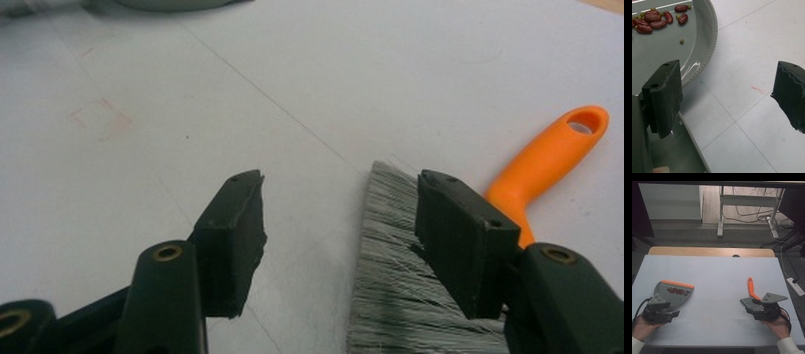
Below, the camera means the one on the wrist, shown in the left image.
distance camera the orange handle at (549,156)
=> About 0.174 m.
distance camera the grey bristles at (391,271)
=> About 0.153 m.
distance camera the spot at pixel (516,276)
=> About 0.066 m.
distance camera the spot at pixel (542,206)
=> About 0.173 m.
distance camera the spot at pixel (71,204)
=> About 0.183 m.
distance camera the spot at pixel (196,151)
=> About 0.204 m.
